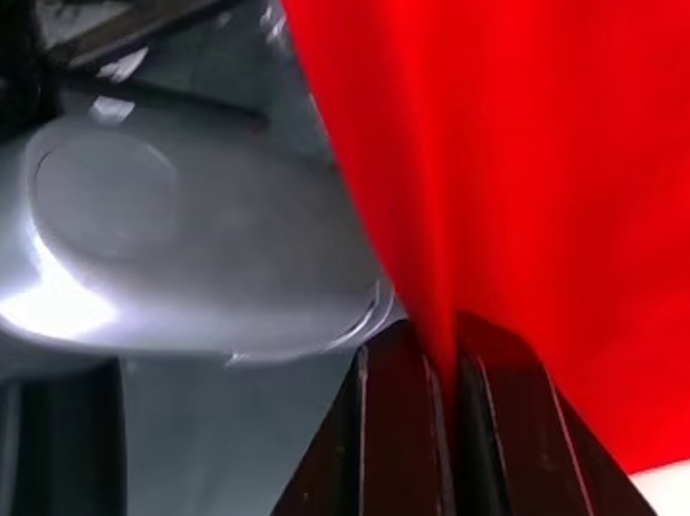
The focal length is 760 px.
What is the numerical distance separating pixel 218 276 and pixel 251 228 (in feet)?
0.09

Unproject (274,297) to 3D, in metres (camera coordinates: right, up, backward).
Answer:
(-0.029, -0.016, -0.315)

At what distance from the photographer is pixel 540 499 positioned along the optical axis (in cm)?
6.4

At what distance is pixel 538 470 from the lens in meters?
0.07

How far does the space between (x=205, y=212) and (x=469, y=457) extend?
0.766 feet

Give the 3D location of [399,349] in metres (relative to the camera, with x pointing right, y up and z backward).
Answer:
(0.006, -0.009, -0.075)

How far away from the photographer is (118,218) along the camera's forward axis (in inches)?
10.58

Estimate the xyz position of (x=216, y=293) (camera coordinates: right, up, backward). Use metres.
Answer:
(-0.048, -0.013, -0.291)

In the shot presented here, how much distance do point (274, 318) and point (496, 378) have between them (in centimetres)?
25.1

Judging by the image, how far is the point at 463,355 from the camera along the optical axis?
76 mm

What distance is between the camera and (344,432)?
0.07 meters

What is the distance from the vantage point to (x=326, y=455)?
0.218 feet

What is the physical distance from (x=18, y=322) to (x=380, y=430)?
228mm

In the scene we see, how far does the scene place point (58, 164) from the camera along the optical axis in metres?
0.26

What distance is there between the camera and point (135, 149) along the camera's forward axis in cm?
28.4

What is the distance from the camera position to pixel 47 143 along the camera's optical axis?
26.3 centimetres

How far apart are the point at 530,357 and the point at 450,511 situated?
20 mm
